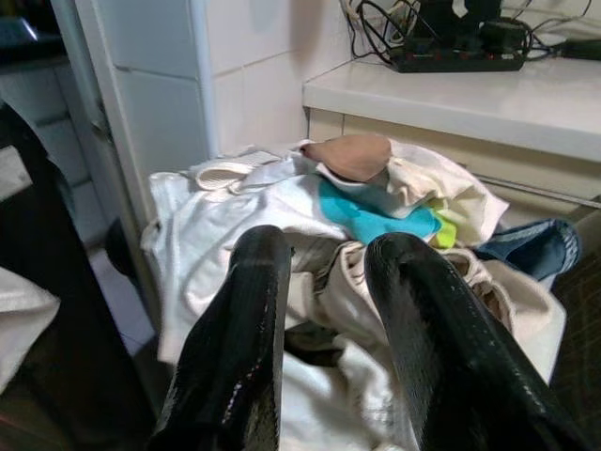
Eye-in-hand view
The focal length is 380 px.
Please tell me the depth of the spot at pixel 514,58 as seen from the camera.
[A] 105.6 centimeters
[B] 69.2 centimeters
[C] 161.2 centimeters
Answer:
[B] 69.2 centimeters
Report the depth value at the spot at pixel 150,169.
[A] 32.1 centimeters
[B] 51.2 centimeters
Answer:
[B] 51.2 centimeters
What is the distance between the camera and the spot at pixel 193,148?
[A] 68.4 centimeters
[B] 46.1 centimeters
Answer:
[B] 46.1 centimeters
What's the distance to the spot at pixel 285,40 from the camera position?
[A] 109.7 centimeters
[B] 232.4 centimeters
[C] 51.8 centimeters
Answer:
[C] 51.8 centimeters
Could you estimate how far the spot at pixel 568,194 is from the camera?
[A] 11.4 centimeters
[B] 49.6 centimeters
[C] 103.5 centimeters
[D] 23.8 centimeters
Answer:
[B] 49.6 centimeters
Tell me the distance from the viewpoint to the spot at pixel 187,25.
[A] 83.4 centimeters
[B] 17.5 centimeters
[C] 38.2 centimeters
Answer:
[C] 38.2 centimeters
